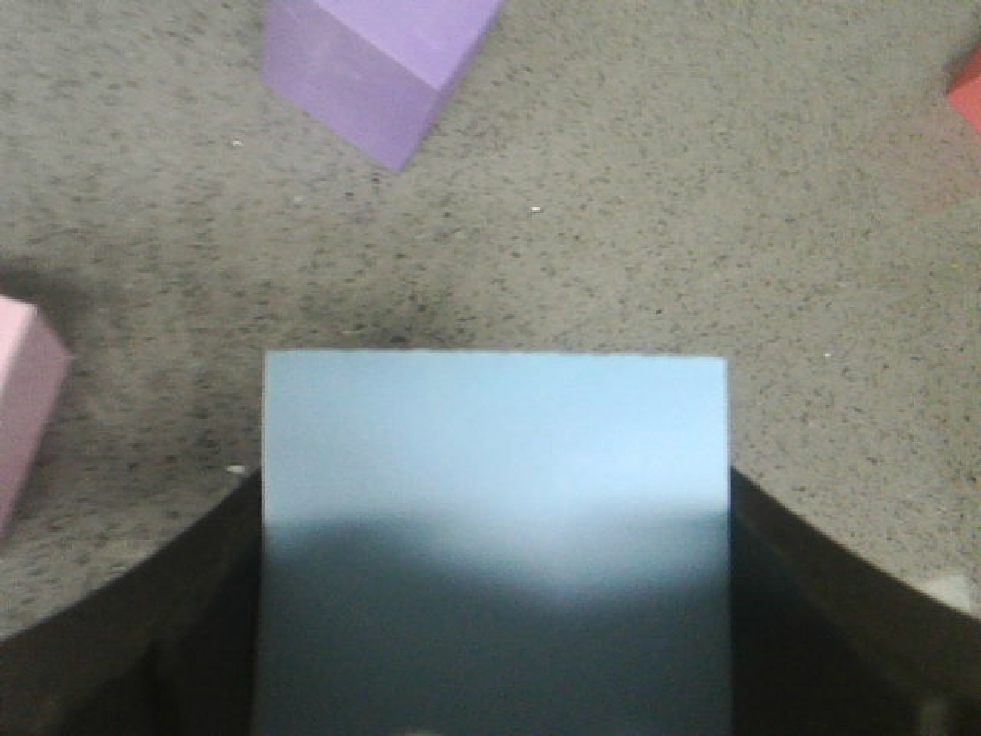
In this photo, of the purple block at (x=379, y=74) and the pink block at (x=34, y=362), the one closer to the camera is the pink block.
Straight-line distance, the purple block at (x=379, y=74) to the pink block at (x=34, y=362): 5.0 inches.
